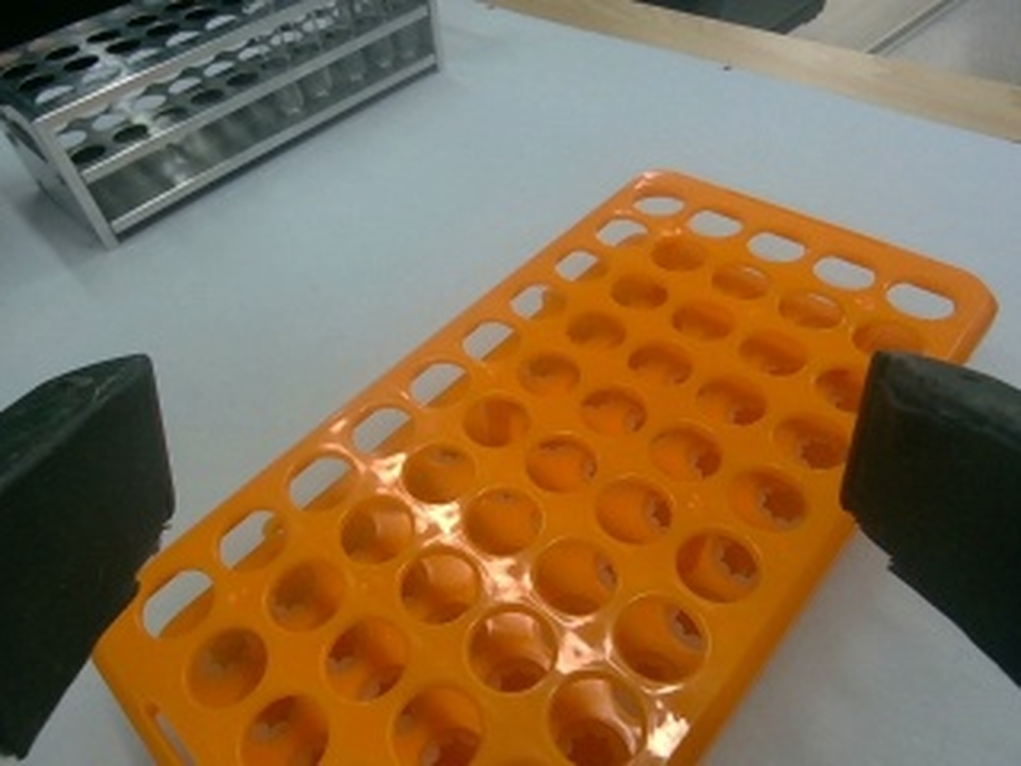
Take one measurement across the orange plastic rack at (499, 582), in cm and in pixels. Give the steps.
Physical size ≈ 12.5 cm
Edge pixels: (429, 343), (724, 717)
Size in pixels = sqrt((724 - 429)^2 + (717 - 343)^2) = 476 px
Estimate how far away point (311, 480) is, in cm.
19.4
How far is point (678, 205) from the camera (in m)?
0.262
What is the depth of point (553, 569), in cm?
16.1
